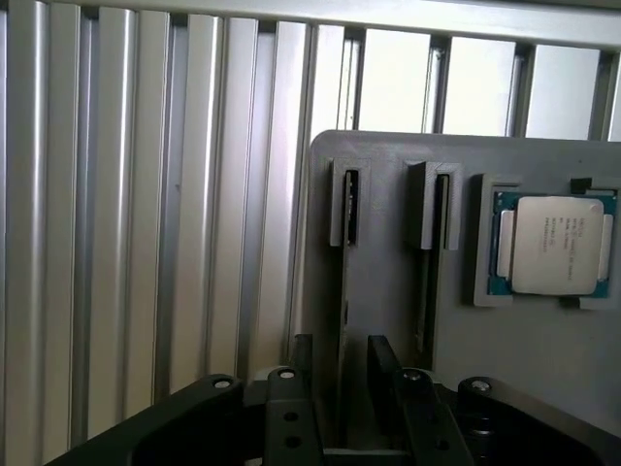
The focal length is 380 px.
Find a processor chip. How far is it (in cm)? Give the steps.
Pixel: (557, 242)
Edges: (553, 294), (561, 197)
Span in pixels = √((561 − 553)² + (294 − 197)²) = 97 px
Actual span ≈ 4.1 cm
Distance from the camera = focal length × actual span ÷ span in pixels = 380 × 4.1 ÷ 97 = 16.1 cm
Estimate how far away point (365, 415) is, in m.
0.178
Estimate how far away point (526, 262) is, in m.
0.161
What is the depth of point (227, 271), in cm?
18.2
